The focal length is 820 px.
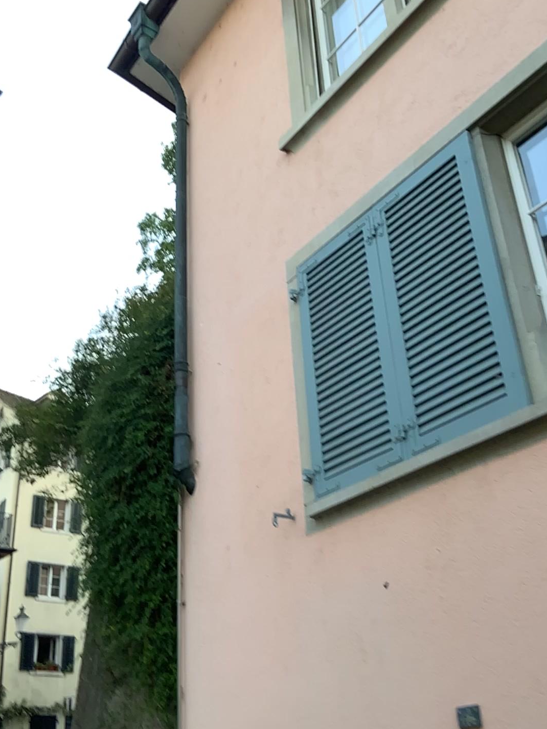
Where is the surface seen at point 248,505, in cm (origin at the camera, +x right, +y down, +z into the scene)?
(-15, 82, 481)

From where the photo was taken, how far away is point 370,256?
4.30 m

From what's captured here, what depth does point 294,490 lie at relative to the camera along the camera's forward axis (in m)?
4.44

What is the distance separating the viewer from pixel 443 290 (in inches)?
149

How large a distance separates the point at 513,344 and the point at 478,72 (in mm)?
1425

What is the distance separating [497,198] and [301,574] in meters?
2.09

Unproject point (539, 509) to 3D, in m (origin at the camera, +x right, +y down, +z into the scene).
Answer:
(1.00, 0.54, 3.11)

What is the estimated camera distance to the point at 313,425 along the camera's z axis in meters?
4.41

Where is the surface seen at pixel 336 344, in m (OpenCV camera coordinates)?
(0.34, -0.11, 4.41)

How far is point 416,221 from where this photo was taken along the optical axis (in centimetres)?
406

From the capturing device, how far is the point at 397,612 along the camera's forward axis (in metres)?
3.61

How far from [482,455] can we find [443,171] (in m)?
1.41

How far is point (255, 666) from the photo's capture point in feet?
14.5

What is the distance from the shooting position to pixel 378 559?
12.4 feet

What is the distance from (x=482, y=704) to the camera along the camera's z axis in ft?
10.3
